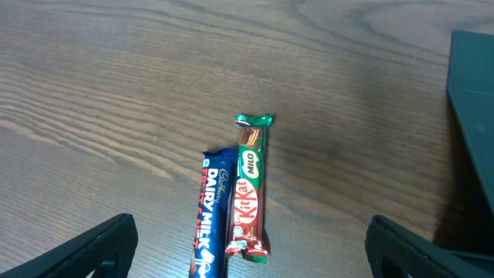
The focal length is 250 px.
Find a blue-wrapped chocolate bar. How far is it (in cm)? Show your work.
Position in the image: (220, 161)
Endpoints: (197, 211), (227, 214)
Size in the image = √((227 − 197)² + (214 − 211)²) = 30 px
Real size ≈ 2.8 cm
Depth = focal length × real size / size in the image = 250 × 2.8 / 30 = 23.3 cm
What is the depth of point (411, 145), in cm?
25.0
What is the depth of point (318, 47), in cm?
29.9
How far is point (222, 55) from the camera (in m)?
0.313
